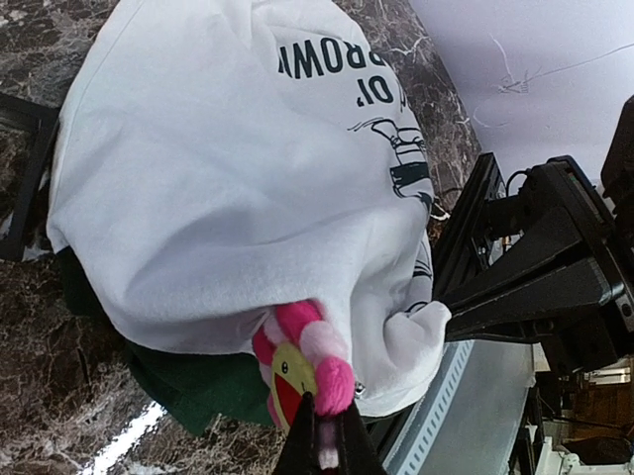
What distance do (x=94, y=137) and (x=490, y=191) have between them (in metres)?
0.58

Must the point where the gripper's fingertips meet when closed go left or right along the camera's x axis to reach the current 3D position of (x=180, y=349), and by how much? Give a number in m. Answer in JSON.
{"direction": "left", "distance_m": 0.053}

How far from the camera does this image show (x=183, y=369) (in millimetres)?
147

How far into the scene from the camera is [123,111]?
141 millimetres

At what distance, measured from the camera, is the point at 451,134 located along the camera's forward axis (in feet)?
1.55

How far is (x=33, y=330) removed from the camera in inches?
4.42

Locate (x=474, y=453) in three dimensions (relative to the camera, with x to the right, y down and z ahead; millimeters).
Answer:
(238, 321, 391)

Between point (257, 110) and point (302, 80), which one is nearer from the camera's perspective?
point (257, 110)

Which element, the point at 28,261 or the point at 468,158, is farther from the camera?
the point at 468,158

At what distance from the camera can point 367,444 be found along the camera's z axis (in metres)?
0.07

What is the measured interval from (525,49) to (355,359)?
0.64 m

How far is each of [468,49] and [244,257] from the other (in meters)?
0.63

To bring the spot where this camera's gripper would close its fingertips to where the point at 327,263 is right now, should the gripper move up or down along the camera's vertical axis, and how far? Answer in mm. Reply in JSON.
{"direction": "up", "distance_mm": 45}

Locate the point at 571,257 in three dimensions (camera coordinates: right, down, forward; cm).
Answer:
(11.1, 0.9, 11.7)

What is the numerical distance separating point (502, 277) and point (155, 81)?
19.5 centimetres

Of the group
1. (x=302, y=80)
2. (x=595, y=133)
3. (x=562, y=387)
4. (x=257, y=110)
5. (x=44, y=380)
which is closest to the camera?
(x=44, y=380)

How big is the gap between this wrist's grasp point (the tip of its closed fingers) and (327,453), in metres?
0.02

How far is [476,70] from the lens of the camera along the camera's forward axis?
0.55 metres

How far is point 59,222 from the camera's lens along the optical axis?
0.10 m

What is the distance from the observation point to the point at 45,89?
0.413 feet

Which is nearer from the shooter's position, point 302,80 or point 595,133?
point 302,80

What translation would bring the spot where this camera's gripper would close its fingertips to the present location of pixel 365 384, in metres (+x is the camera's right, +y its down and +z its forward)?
(0.016, -0.002, 0.018)

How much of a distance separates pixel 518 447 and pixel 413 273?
0.73 m

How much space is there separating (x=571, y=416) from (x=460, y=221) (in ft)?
14.07

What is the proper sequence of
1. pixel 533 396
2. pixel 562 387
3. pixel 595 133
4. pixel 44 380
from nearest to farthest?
pixel 44 380 → pixel 595 133 → pixel 533 396 → pixel 562 387

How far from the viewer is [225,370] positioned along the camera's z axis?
15.6 cm

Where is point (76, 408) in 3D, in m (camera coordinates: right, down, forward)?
(-0.110, 0.080, 0.118)
